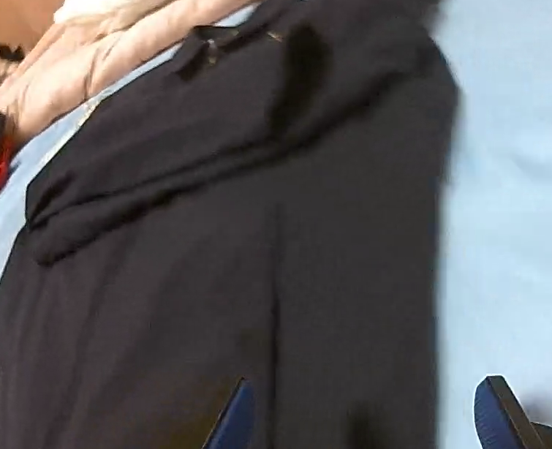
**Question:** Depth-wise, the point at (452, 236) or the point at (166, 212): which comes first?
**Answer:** The point at (452, 236)

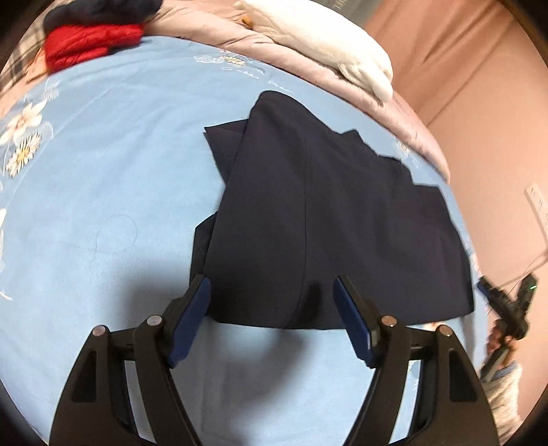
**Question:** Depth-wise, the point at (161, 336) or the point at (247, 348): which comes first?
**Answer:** The point at (161, 336)

